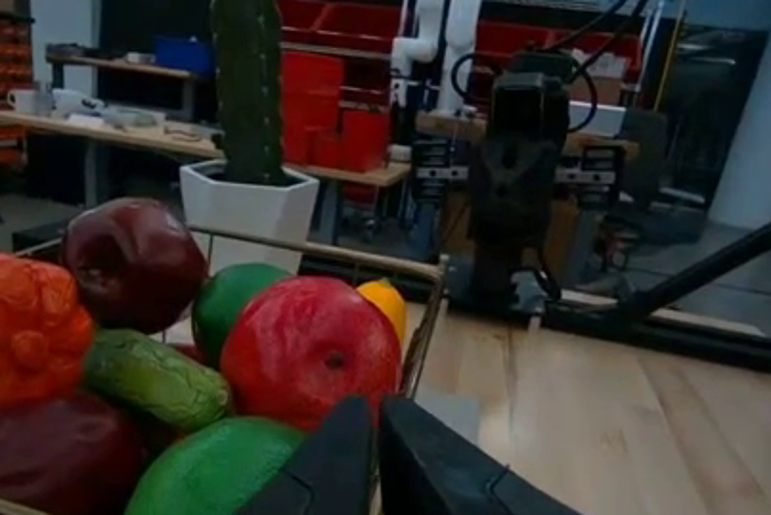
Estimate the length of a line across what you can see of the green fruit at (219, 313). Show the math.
Actual size ≈ 5.7 cm
Opposite edges: (195, 344), (259, 265)
Apparent size = sqrt((259 - 195)^2 + (344 - 265)^2) = 102 px
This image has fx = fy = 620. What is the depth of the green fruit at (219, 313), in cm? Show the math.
Depth = focal length * actual size / apparent size = 620 * 5.7 / 102 = 34.6 cm
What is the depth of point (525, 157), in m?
0.564
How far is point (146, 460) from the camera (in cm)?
25.5
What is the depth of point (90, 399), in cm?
25.6
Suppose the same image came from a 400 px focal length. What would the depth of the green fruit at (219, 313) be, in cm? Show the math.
Depth = focal length * actual size / apparent size = 400 * 5.7 / 102 = 22.4 cm
